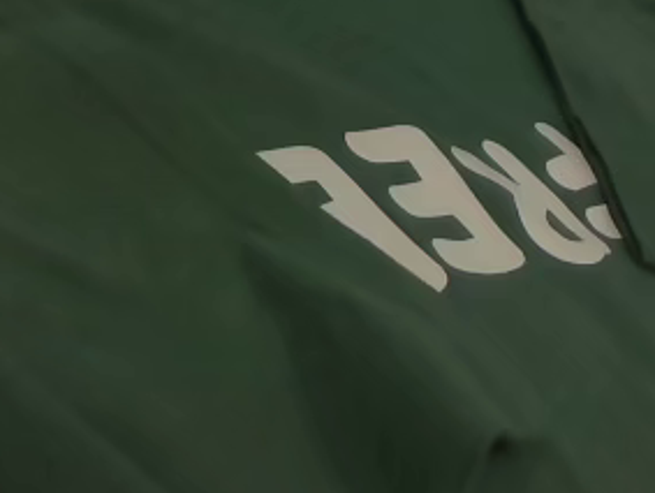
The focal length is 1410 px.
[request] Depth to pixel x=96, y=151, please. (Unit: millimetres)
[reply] 311
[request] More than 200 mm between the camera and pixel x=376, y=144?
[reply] Yes
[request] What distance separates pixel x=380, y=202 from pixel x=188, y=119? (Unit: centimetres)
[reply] 5.5
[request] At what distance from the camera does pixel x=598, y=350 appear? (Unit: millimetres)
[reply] 367
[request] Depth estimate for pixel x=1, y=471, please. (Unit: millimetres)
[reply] 216
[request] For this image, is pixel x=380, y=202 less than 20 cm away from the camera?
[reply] No
